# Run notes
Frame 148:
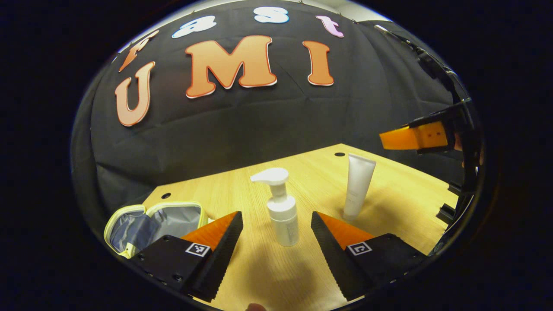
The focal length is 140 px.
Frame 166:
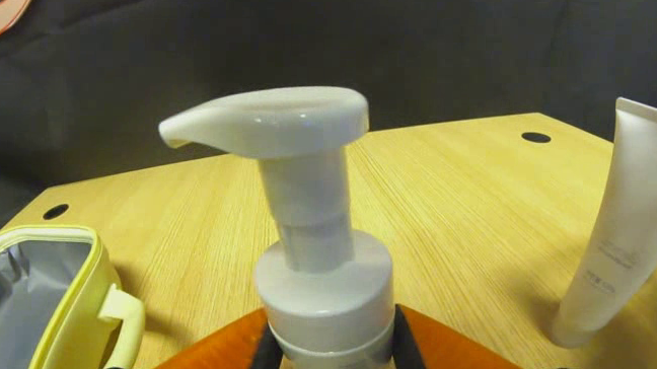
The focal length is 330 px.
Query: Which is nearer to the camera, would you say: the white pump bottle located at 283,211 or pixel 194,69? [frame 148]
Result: white pump bottle located at 283,211
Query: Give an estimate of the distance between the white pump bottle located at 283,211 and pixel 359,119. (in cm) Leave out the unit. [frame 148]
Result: 87.1
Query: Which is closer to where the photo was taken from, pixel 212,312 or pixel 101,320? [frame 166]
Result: pixel 101,320
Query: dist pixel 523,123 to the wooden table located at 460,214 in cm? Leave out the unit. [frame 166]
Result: 41.5
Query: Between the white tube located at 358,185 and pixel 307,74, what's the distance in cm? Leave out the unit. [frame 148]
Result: 60.7
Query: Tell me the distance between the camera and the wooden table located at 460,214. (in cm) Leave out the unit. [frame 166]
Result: 32.5
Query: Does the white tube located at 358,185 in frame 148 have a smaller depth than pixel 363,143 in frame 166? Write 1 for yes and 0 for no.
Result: 1
